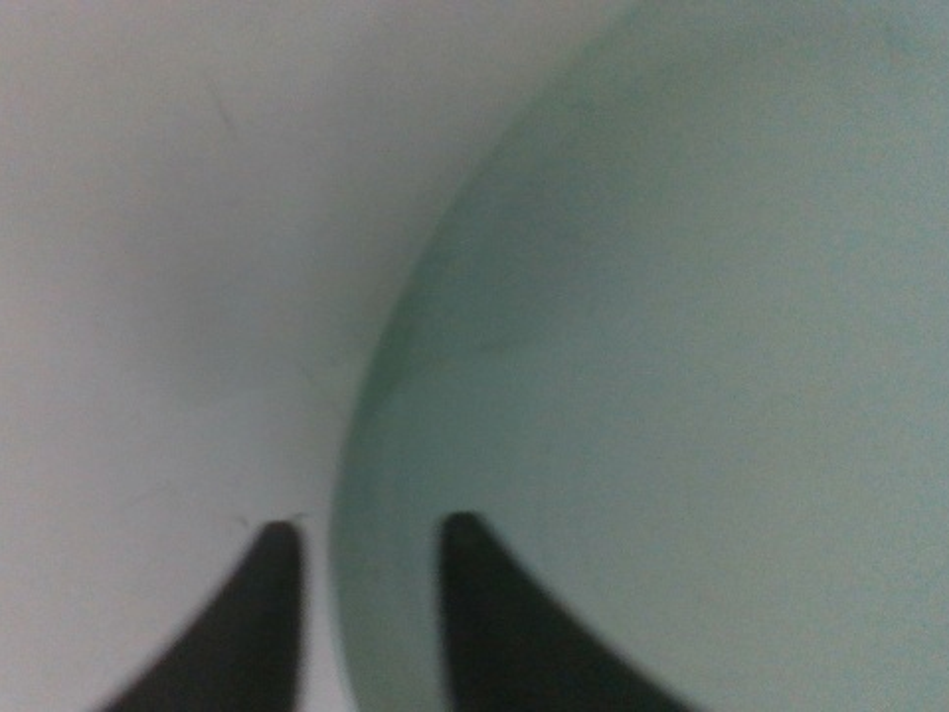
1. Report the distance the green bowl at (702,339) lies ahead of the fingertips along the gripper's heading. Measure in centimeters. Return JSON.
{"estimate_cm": 5.2}
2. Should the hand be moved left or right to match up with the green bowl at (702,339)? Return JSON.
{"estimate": "right"}
